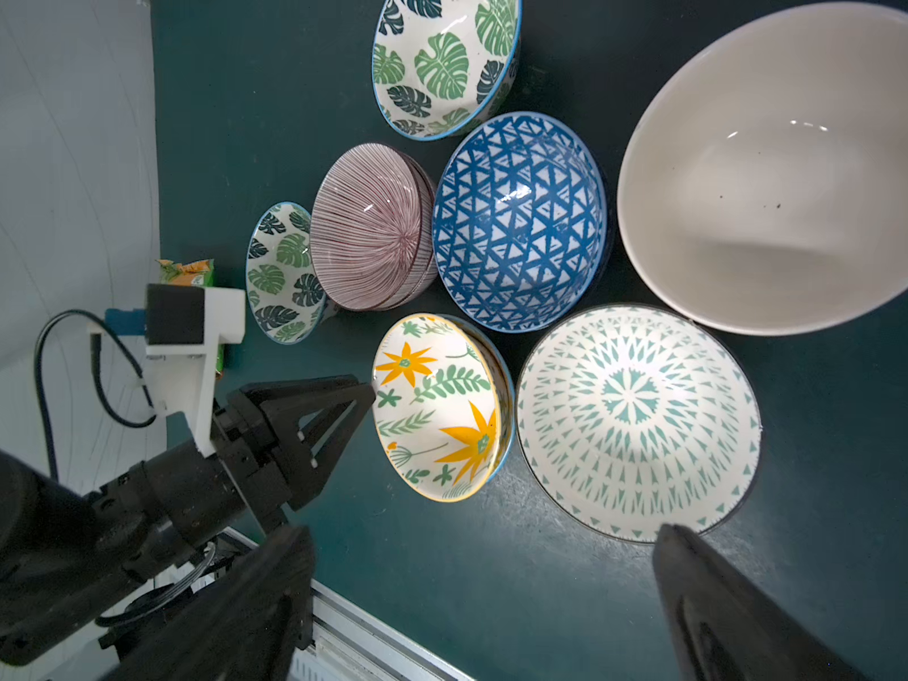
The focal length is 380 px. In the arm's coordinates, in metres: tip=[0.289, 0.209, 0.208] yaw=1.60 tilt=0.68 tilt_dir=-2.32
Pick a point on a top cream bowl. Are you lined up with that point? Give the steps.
Top cream bowl: at (809, 154)
Spot straight below the gripper: (607, 419)
Gap right in the image ≈ 0.094 m
Gap up in the image ≈ 0.131 m
Image right, in the arm's axes = (cos(yaw), sin(yaw)) = (cos(1.60), sin(1.60)) = (-0.029, 1.000)
Image up, in the arm's axes = (-sin(yaw), cos(yaw)) = (-1.000, -0.029)
Move = gap right × image right + gap up × image up = 0.094 × (-0.029, 1.000) + 0.131 × (-1.000, -0.029) = (-0.134, 0.090) m
New position = tip + move = (0.289, 0.209) + (-0.134, 0.090) = (0.155, 0.299) m
Length of the move = √((-0.134)² + 0.090²) = 0.161 m
Lined up (within 0.02 m)? 0.161 ≥ 0.02, so no
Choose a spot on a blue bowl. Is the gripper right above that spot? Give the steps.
Blue bowl: at (521, 200)
Spot straight below the gripper: (607, 419)
Gap right in the image ≈ -0.058 m
Gap up in the image ≈ 0.138 m
Image right, in the arm's axes = (cos(yaw), sin(yaw)) = (cos(1.60), sin(1.60)) = (-0.029, 1.000)
Image up, in the arm's axes = (-sin(yaw), cos(yaw)) = (-1.000, -0.029)
Move = gap right × image right + gap up × image up = -0.058 × (-0.029, 1.000) + 0.138 × (-1.000, -0.029) = (-0.136, -0.062) m
New position = tip + move = (0.289, 0.209) + (-0.136, -0.062) = (0.153, 0.147) m
Length of the move = √((-0.136)² + (-0.062)²) = 0.149 m
Lined up (within 0.02 m)? 0.149 ≥ 0.02, so no
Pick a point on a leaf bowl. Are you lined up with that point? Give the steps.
Leaf bowl: at (446, 46)
Spot straight below the gripper: (607, 419)
Gap right in the image ≈ -0.125 m
Gap up in the image ≈ 0.264 m
Image right, in the arm's axes = (cos(yaw), sin(yaw)) = (cos(1.60), sin(1.60)) = (-0.029, 1.000)
Image up, in the arm's axes = (-sin(yaw), cos(yaw)) = (-1.000, -0.029)
Move = gap right × image right + gap up × image up = -0.125 × (-0.029, 1.000) + 0.264 × (-1.000, -0.029) = (-0.260, -0.133) m
New position = tip + move = (0.289, 0.209) + (-0.260, -0.133) = (0.029, 0.076) m
Length of the move = √((-0.260)² + (-0.133)²) = 0.292 m
Lined up (within 0.02 m)? 0.292 ≥ 0.02, so no
